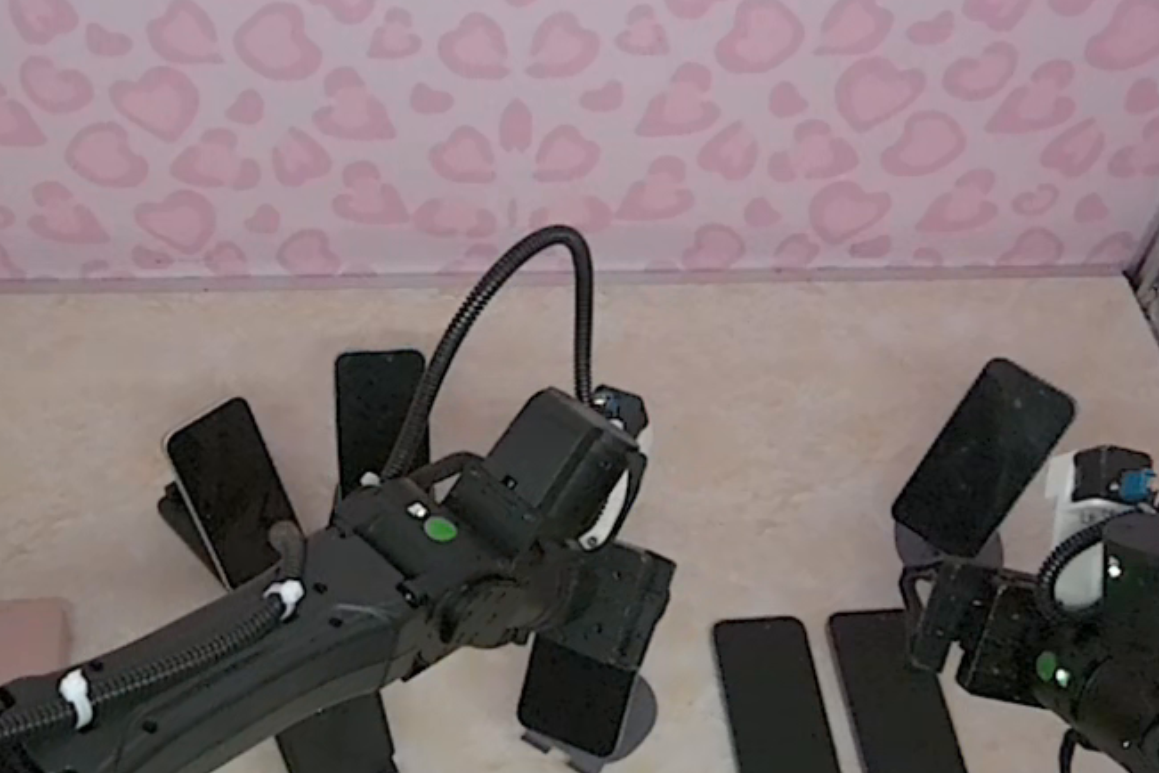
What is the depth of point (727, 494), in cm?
108.5
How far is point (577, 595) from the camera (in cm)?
72.4
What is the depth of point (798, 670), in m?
0.974
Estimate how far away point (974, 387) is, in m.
0.975
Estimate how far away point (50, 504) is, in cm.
107.6
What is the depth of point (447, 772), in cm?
92.8
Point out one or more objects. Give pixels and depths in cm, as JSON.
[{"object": "purple phone", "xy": [775, 706], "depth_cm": 95.2}]
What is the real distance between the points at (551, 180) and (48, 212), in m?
0.451
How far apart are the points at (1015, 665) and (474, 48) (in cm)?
62.6
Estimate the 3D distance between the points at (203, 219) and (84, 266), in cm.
12.9
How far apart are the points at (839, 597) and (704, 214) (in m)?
0.374
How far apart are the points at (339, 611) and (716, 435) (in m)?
0.632
